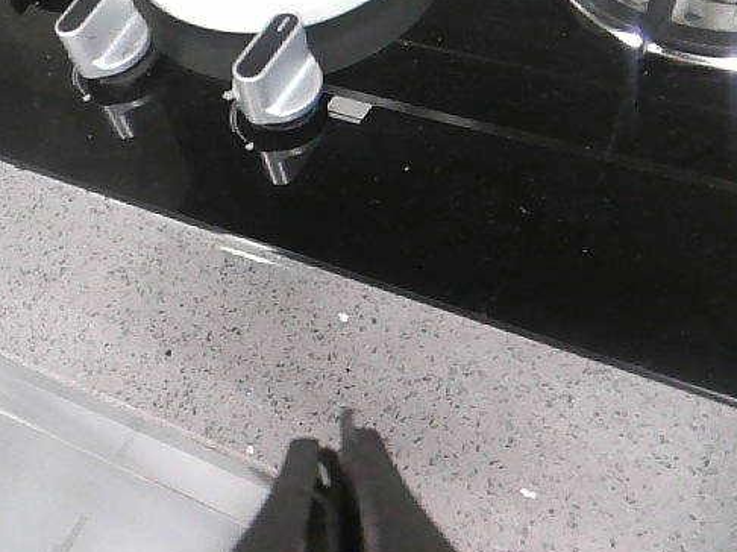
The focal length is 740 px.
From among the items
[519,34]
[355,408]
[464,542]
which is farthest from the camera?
[519,34]

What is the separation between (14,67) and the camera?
391mm

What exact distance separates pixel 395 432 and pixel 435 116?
150 mm

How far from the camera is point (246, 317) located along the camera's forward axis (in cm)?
31.0

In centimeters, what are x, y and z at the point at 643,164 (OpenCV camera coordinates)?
(11.5, -4.7, 32.4)

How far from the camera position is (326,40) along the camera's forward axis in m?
0.38

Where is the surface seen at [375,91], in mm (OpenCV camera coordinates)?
(3, -88, 358)

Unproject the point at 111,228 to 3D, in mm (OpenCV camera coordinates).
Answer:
(-118, -22, 338)

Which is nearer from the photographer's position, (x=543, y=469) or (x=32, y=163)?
(x=543, y=469)

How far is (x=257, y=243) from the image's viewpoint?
327mm

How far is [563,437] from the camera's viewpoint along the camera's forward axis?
0.904 ft

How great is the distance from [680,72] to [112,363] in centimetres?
27.9

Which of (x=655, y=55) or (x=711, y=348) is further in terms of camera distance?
(x=655, y=55)

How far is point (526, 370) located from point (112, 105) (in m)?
0.24

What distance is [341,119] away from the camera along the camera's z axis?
1.154ft

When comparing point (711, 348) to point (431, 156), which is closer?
point (711, 348)

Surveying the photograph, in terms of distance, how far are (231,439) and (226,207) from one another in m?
0.11

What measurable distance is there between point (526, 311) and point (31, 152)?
0.25 meters

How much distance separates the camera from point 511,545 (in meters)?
0.26

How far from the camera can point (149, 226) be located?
1.103ft

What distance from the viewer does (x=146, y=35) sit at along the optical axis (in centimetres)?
36.9

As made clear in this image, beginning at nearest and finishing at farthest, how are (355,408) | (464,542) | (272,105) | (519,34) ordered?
(464,542) < (355,408) < (272,105) < (519,34)
